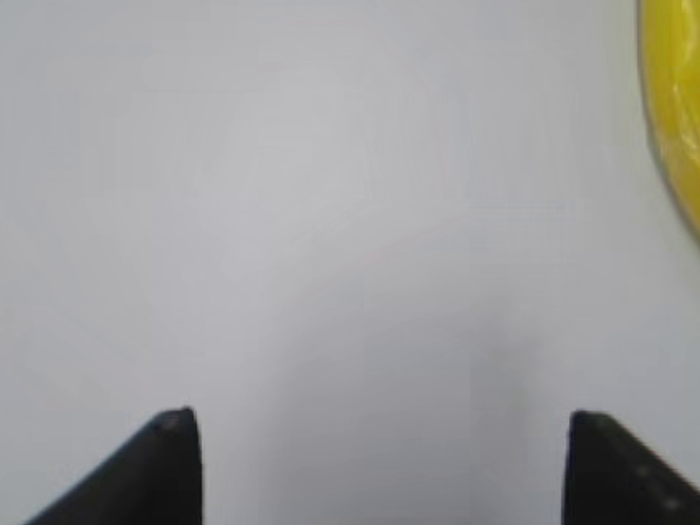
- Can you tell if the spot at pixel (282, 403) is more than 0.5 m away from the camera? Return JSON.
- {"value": false}
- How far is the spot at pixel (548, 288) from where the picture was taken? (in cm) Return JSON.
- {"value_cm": 33.0}
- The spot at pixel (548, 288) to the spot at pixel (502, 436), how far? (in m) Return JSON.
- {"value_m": 0.062}
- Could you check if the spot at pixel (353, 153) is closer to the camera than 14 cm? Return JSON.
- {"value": false}
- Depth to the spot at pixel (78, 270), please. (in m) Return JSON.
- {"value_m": 0.327}
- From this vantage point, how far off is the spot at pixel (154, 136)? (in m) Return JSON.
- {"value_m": 0.332}
